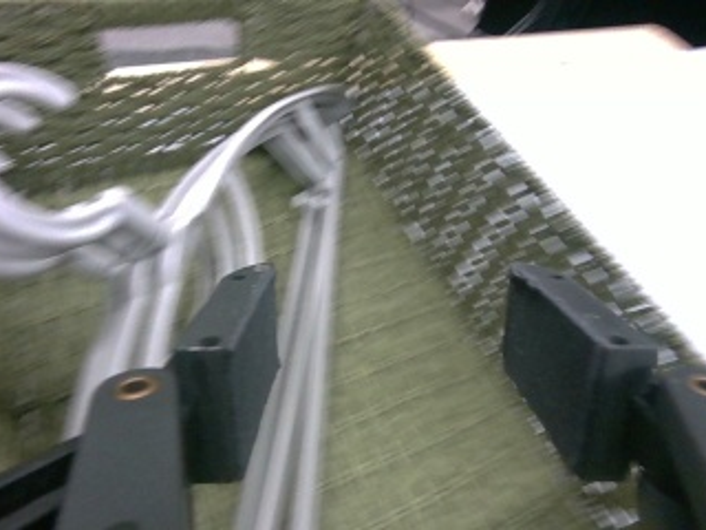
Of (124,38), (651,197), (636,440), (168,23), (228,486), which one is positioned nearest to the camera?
(636,440)

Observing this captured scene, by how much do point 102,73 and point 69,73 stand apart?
0.057 ft

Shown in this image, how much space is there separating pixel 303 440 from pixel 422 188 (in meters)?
0.172

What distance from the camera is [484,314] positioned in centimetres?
28.9

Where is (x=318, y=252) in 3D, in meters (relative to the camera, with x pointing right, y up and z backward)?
(-0.022, 0.008, -0.316)

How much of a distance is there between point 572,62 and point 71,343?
0.593 metres

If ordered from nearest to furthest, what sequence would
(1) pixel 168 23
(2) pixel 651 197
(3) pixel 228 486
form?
(3) pixel 228 486
(1) pixel 168 23
(2) pixel 651 197

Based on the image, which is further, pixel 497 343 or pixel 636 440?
pixel 497 343

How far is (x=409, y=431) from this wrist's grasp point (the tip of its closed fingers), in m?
0.171

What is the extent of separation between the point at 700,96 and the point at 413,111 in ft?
1.594

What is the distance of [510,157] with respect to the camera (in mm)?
240

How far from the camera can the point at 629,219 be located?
411mm

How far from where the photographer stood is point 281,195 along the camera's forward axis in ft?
1.129

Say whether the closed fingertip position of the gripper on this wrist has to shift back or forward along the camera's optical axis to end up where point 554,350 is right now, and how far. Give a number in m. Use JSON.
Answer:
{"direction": "back", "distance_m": 0.030}

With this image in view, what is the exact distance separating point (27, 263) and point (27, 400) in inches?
4.34

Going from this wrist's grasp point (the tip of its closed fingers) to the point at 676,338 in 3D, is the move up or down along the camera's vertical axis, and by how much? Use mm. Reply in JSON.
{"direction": "down", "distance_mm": 21}

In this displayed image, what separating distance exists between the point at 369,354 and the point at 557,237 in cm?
12.4

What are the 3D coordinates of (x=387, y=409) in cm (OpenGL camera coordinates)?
(1.9, -8.0, -26.6)

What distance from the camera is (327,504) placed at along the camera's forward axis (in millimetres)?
233

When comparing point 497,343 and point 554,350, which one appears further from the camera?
point 497,343

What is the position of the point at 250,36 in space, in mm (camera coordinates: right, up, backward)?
(-66, 147, -307)

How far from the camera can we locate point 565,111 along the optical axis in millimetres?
494

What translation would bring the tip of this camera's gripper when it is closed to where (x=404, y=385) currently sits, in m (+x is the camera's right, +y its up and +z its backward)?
(0.020, -0.062, -0.163)

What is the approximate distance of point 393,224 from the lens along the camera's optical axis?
0.347 m

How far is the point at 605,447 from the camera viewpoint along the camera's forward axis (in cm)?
7.5

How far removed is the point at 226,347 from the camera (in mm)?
75

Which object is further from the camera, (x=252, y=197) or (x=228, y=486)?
(x=252, y=197)
